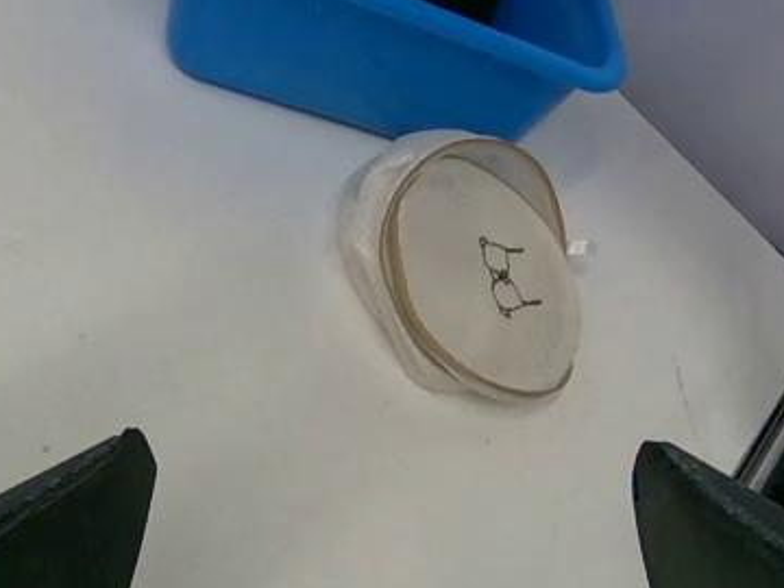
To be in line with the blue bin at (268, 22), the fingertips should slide 9cm left.
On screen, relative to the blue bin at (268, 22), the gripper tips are lower.
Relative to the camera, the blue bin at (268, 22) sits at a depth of 51cm.
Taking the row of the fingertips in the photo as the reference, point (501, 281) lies above it.
